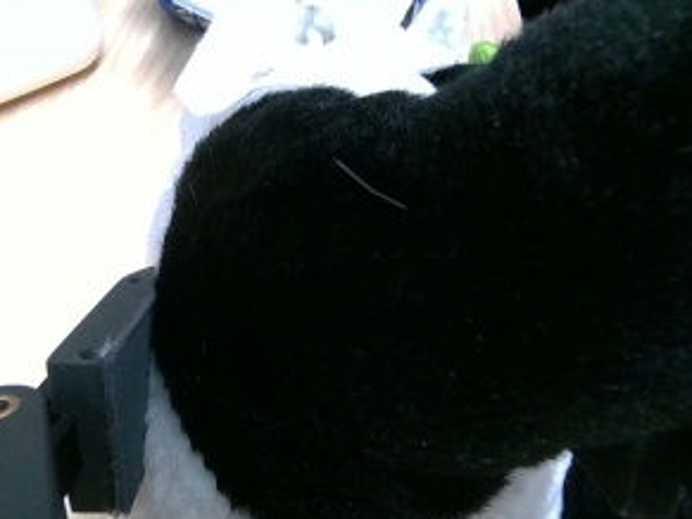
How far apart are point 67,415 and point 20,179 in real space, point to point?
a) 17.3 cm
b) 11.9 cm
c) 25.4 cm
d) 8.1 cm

c

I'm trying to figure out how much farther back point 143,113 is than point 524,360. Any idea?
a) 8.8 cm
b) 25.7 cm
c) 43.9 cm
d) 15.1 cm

b

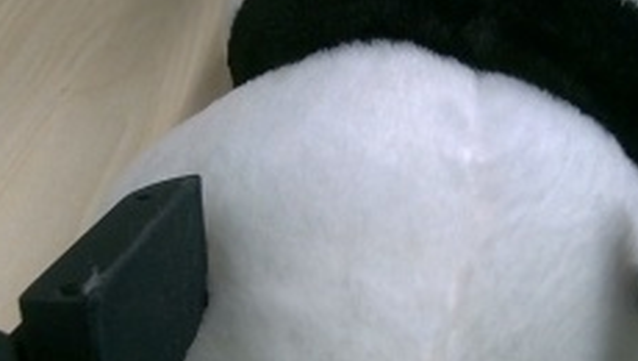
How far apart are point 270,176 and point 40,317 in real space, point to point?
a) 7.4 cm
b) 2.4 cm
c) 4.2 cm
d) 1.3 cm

c

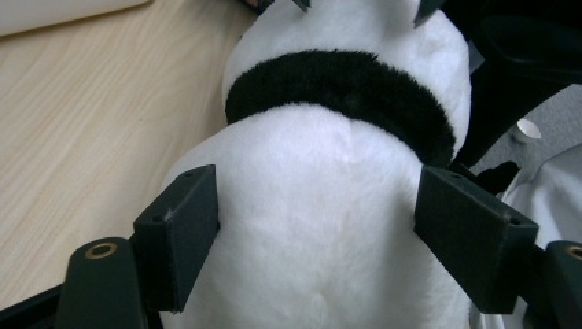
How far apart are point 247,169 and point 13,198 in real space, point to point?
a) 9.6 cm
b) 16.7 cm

b

